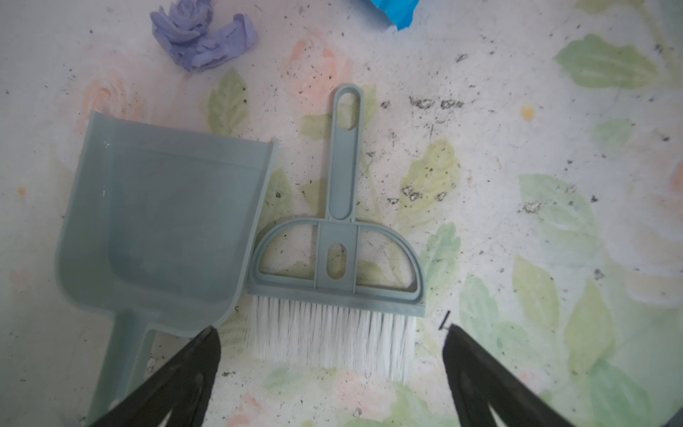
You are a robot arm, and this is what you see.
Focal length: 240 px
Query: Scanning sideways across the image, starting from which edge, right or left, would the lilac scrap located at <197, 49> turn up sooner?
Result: Left
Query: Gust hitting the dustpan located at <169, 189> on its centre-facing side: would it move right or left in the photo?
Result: Left
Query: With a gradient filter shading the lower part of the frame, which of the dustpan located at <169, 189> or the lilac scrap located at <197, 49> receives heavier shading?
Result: The dustpan
